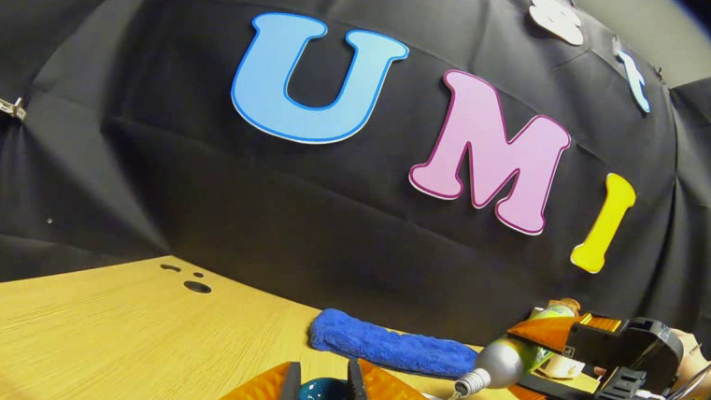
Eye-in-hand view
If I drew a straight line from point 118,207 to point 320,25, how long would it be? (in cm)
62.2cm
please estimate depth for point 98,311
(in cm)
22.5cm
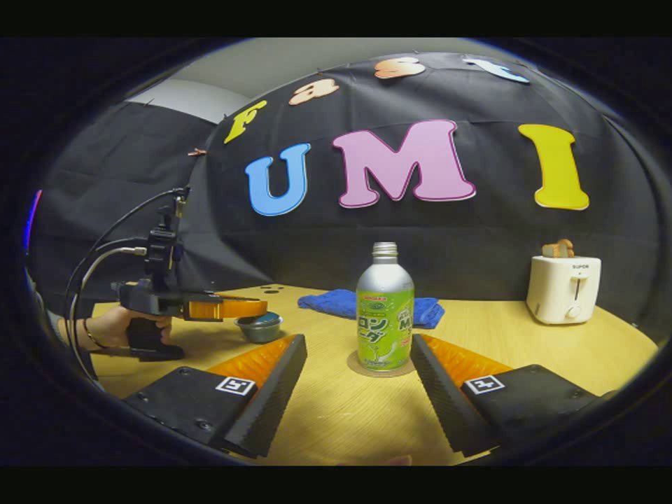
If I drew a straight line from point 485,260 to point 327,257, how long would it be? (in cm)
43.3cm
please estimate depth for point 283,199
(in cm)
65.7cm
